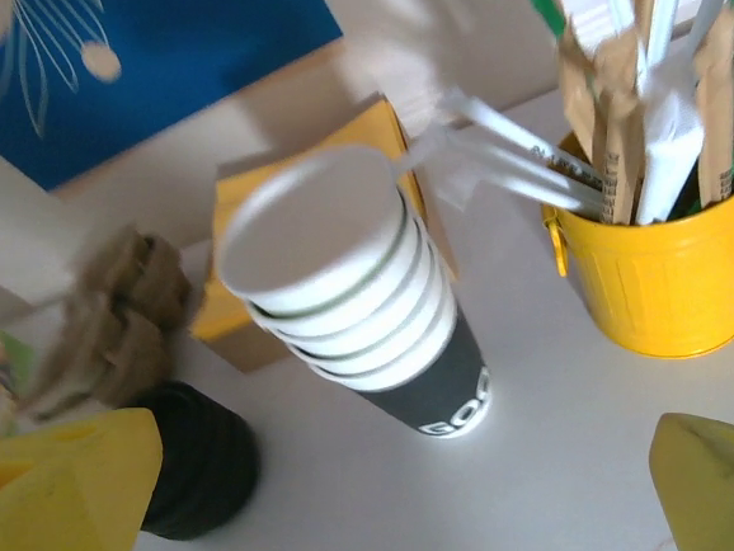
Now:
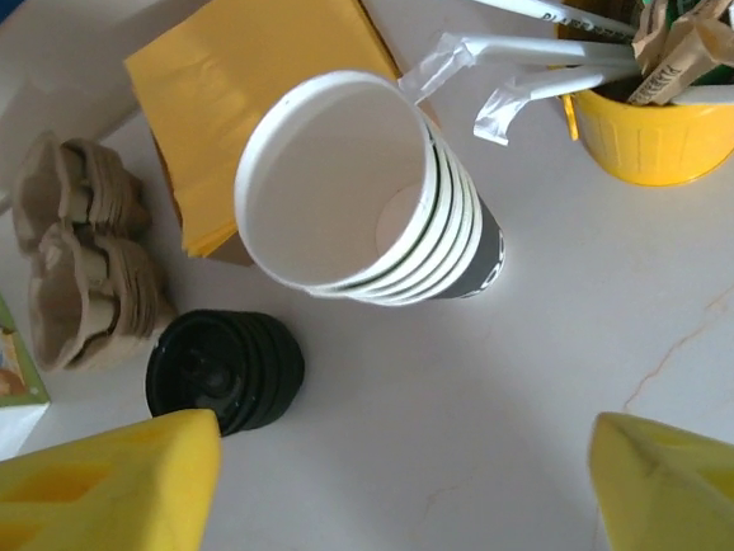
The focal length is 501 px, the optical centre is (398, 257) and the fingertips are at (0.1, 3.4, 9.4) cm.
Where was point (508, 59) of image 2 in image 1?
[492, 165]
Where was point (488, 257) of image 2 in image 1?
[462, 382]
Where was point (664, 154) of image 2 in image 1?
[650, 303]
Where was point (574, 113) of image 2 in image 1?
[562, 247]
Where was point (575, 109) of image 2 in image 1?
[564, 244]
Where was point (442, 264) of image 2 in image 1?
[396, 337]
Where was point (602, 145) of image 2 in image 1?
[592, 290]
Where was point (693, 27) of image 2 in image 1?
[611, 96]
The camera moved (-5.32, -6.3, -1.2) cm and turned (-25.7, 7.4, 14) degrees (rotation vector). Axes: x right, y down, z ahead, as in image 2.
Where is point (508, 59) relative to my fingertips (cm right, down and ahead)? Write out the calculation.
In image 1: (492, 165)
Lens distortion: small
Without the rotation = (492, 165) rotated by (25.7, -7.4, -14) degrees = (377, -121)
Parallax in y = -121 - 59 = -180 px
Pixels from centre = -121 - 257 = -378 px
Depth = (focal length · move down - pixels from centre · move ahead) / parallax = (501 · (-6.3) - (-378) · (-1.2)) / (-180) = (-3156.3 - 453.6) / (-180) = -3609.9 / (-180) = 20.1 cm
Right of the camera = (x - centre x) · depth / focal length = (508 - 398) · 20.1 / 501 = 4.4 cm
Down from the camera = (y - centre y) · depth / focal length = (59 - 257) · 20.1 / 501 = -7.9 cm
From the fingertips = (right, down, depth) - fingertips = (4.4, -7.9, 20.1) - (0.1, 3.4, 9.4) = (4.3, -11.3, 10.7) cm
Is that point where the fingertips would close? no
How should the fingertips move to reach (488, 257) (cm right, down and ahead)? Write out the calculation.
In image 1: (462, 382)
Lens distortion: small
Without the rotation = (462, 382) rotated by (25.7, -7.4, -14) degrees = (397, 144)
Parallax in y = 144 - 257 = -113 px
Pixels from centre = 144 - 257 = -113 px
Depth = (focal length · move down - pixels from centre · move ahead) / parallax = (501 · (-6.3) - (-113) · (-1.2)) / (-113) = (-3156.3 - 135.6) / (-113) = -3291.9 / (-113) = 29.1 cm
Right of the camera = (x - centre x) · depth / focal length = (488 - 398) · 29.1 / 501 = 5.2 cm
Down from the camera = (y - centre y) · depth / focal length = (257 - 257) · 29.1 / 501 = 0.0 cm
From the fingertips = (right, down, depth) - fingertips = (5.2, 0.0, 29.1) - (0.1, 3.4, 9.4) = (5.1, -3.4, 19.7) cm
Is that point where the fingertips would close? no
